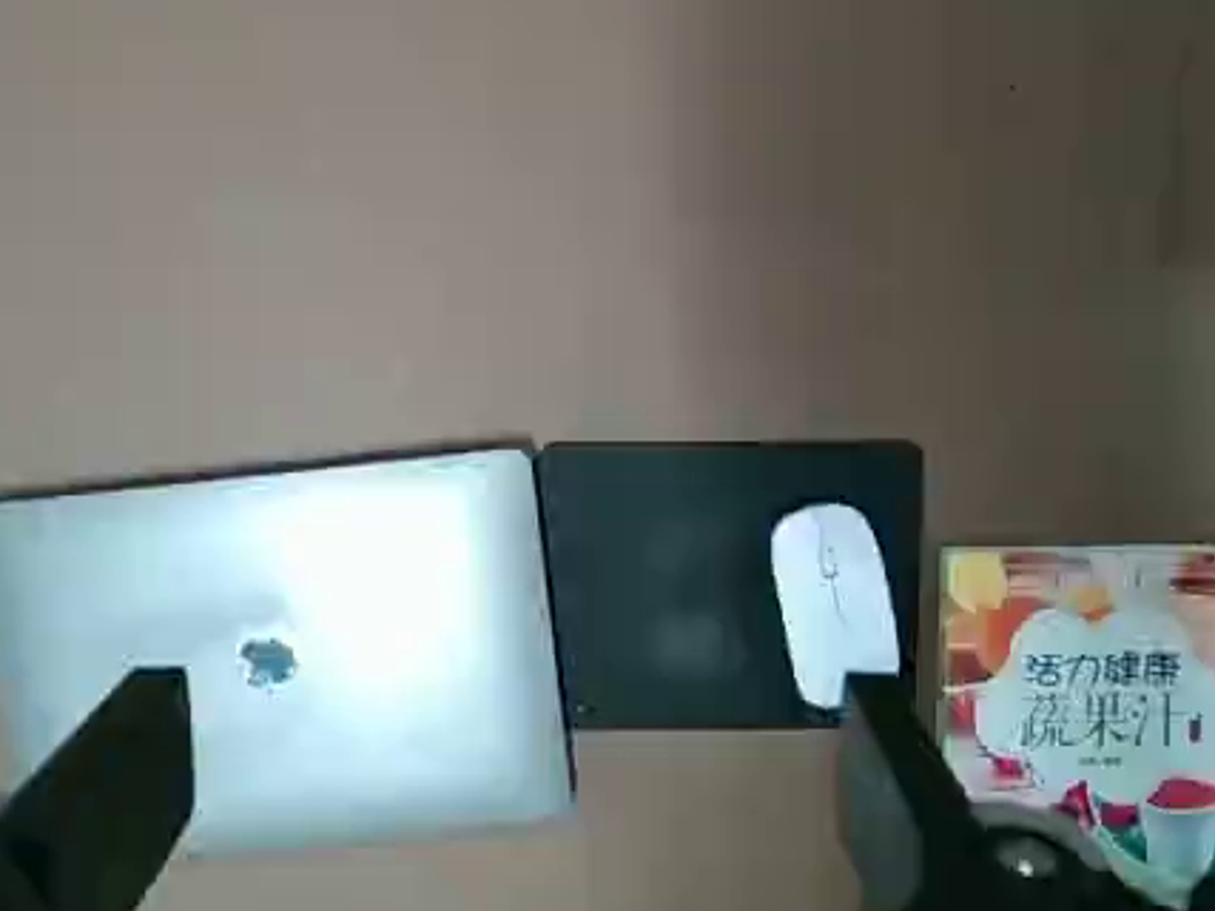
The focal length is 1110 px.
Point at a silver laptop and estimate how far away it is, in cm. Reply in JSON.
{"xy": [354, 613], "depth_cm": 59.8}
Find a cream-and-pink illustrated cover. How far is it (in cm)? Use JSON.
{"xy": [1099, 704], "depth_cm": 59.9}
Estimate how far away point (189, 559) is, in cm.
59.4
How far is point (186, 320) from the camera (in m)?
0.585
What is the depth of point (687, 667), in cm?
60.9
